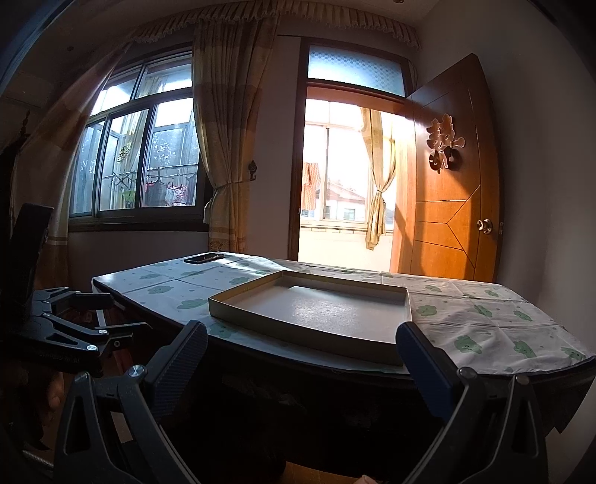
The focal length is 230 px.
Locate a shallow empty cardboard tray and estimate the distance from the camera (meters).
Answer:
(231, 309), 0.327 meters

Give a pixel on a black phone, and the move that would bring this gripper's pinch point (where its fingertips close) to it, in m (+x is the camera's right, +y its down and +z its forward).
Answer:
[204, 258], offset (-0.353, -0.030, 0.652)

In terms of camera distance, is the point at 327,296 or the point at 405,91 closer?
the point at 327,296

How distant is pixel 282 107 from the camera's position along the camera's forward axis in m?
1.258

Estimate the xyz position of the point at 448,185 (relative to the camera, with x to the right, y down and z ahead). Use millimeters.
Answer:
(781, -373, 986)

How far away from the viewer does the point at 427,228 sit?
1.199 metres

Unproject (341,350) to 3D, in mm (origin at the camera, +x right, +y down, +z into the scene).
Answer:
(50, 115, 261)

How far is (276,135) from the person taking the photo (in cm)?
129.3

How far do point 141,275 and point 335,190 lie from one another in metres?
2.822

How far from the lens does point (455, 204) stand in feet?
3.129

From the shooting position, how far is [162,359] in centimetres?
7.0

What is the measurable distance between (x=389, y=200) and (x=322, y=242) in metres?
1.146

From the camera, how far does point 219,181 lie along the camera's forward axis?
1235 mm

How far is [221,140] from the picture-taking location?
3.868 feet

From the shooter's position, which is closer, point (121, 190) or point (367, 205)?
point (121, 190)

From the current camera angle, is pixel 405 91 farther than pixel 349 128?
No

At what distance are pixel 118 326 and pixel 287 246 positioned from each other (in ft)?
4.298

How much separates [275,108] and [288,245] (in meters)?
0.911

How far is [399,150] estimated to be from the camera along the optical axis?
1.556 meters
